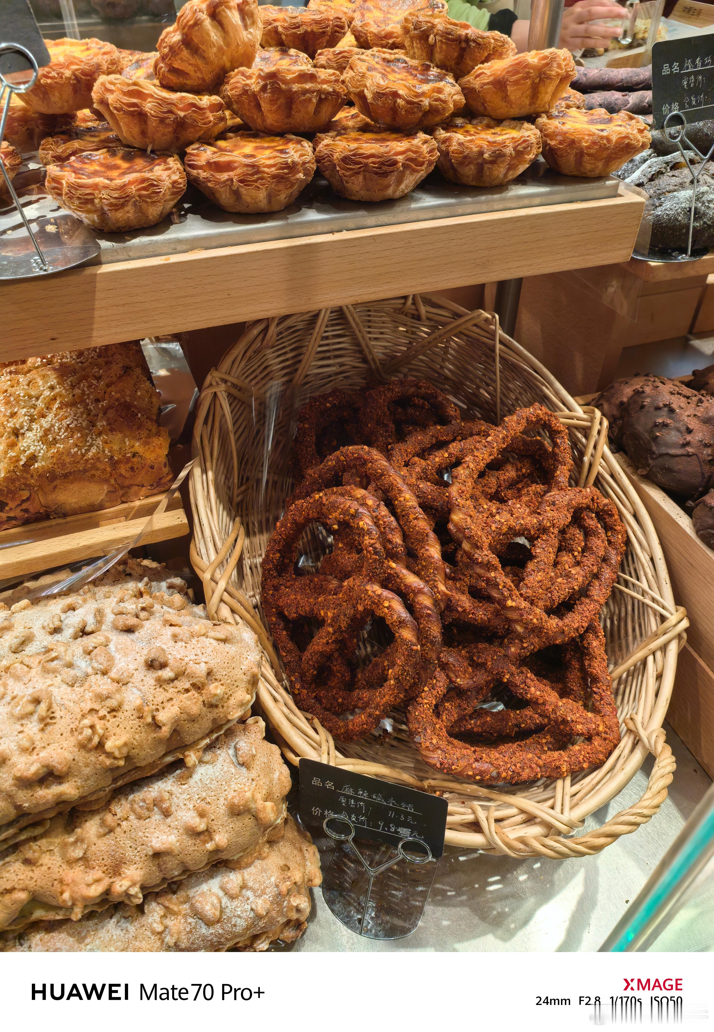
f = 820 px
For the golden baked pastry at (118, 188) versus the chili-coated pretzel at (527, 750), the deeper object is the chili-coated pretzel.
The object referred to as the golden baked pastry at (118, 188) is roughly 7 cm long.
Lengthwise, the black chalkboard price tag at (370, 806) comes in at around 9 cm.
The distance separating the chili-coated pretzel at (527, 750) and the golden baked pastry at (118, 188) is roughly 40 cm.
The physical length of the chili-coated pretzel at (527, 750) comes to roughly 12 cm.
